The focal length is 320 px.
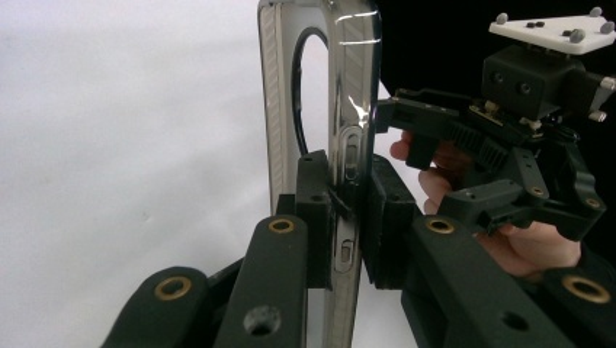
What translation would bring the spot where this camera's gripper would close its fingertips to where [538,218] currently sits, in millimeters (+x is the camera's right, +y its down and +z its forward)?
(102, 19, 40)

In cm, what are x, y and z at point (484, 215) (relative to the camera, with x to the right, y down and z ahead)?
(8.0, 1.9, 14.2)

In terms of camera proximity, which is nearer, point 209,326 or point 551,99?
point 209,326

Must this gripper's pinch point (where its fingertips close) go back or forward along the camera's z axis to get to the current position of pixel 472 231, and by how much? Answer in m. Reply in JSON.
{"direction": "forward", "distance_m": 0.035}

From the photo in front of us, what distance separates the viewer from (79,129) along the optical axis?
0.175 metres

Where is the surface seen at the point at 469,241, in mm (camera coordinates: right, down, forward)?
(36, 15, 70)

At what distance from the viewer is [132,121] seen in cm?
19.8

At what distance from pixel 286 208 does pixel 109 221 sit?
12.7 centimetres

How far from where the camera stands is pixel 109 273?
16.0 centimetres

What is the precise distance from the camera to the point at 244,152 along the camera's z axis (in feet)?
0.815

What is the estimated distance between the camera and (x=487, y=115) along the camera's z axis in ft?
0.662

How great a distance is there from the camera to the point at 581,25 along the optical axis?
0.178m

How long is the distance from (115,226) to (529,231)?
0.253 metres

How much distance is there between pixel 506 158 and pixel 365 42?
0.493ft

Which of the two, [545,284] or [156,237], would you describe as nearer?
[545,284]

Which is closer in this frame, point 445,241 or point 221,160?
point 445,241

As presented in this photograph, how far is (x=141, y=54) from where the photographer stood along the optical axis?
8.67 inches

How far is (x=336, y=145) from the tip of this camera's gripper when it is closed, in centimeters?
2.8

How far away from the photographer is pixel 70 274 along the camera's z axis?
14.9 cm

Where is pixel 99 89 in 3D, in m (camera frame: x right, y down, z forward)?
(-0.127, -0.052, 0.191)

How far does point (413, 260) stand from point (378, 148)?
0.319 m

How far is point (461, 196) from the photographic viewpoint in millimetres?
138

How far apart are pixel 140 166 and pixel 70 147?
3.6cm

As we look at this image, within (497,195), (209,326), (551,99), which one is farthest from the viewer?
(551,99)

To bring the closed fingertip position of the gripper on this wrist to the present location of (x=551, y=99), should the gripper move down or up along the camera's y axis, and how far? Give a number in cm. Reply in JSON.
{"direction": "up", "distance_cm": 4.4}

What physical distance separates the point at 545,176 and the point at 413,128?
83mm

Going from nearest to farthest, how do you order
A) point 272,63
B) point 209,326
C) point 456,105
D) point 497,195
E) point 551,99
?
point 209,326
point 272,63
point 497,195
point 551,99
point 456,105
